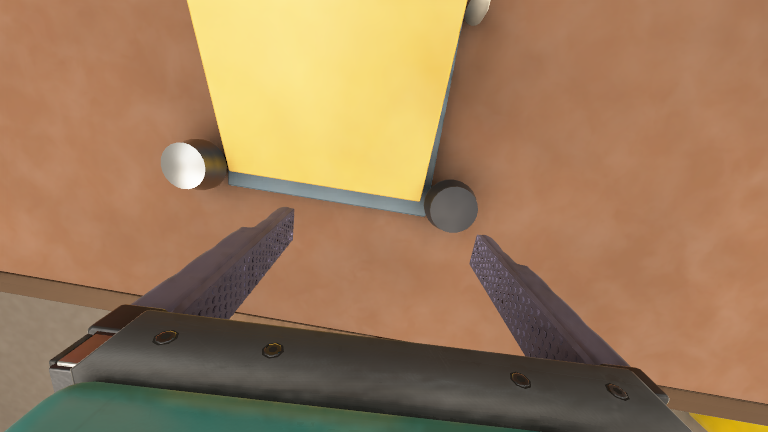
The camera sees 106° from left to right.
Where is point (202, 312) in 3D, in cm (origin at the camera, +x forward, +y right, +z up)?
(10.0, -6.2, -3.3)

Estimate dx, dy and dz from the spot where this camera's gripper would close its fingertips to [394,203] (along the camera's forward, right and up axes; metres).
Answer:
(0.105, 0.011, 0.028)

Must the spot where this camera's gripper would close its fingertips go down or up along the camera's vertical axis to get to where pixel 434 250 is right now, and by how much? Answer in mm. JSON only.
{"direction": "down", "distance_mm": 24}

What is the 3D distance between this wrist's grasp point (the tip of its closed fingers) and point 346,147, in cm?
10.4

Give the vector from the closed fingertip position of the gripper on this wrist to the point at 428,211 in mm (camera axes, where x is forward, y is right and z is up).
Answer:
(77, 43, 19)

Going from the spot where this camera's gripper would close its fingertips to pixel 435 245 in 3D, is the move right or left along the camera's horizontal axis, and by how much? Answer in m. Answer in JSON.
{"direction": "right", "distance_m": 0.058}

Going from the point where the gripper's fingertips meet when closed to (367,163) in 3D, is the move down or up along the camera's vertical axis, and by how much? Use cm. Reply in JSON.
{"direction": "up", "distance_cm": 6.5}

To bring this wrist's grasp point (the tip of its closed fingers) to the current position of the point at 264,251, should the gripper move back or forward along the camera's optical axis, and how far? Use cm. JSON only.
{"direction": "back", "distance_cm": 5.6}

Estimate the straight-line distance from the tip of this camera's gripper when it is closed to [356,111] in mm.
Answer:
113

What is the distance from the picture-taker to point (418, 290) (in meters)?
0.34

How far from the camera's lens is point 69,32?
0.30 metres

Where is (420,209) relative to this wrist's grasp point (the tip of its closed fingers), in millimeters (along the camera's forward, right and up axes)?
(105, 39, 22)

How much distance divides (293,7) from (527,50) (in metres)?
0.22

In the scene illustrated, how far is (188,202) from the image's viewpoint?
1.099 feet

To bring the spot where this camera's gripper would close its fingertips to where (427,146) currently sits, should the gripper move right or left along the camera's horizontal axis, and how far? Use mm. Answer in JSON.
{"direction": "right", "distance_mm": 38}

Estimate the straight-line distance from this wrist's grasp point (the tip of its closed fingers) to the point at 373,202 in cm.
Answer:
11.1

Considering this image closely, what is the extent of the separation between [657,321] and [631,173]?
7.03 inches

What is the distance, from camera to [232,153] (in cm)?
28.6

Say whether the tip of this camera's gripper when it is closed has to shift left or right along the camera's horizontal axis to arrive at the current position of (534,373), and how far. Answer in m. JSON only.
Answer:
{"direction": "right", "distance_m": 0.037}

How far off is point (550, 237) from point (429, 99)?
0.21 meters
